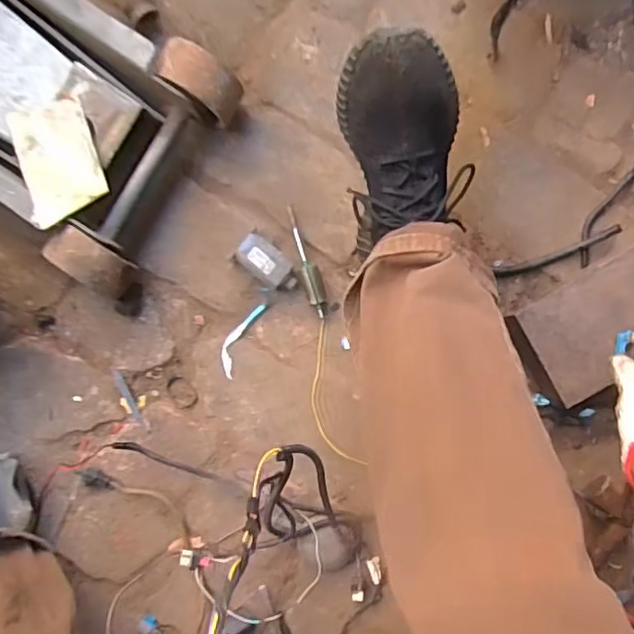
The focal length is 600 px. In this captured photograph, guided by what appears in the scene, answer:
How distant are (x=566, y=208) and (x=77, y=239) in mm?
530

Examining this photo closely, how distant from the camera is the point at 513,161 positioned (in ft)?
2.311

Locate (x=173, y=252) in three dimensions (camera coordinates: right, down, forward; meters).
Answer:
(-0.166, -0.068, 0.713)

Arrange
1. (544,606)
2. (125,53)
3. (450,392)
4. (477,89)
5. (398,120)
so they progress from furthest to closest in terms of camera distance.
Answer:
1. (477,89)
2. (125,53)
3. (398,120)
4. (450,392)
5. (544,606)

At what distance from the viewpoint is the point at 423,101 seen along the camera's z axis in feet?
1.712

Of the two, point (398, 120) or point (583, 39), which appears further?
point (583, 39)

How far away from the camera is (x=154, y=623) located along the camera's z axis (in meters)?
0.673

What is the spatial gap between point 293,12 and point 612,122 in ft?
1.219

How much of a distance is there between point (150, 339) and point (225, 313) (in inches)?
3.68

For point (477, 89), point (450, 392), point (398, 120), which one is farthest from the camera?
point (477, 89)

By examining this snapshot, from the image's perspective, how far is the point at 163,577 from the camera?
2.268 ft

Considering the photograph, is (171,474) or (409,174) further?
(171,474)

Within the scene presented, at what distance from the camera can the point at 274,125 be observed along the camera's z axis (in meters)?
0.708

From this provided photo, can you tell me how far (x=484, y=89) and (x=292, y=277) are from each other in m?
0.296

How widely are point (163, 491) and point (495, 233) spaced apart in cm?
48.8

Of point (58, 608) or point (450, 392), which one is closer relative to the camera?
point (450, 392)

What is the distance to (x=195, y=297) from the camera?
711 mm

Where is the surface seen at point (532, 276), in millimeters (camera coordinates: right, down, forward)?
(248, -41, 701)

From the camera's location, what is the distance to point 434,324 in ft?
1.596

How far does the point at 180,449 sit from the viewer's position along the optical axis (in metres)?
0.701

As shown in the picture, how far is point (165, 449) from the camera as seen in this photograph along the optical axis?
2.299 feet

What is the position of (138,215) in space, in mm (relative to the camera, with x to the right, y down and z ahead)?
(-200, -107, 698)

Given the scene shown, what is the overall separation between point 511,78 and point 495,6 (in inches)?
3.04
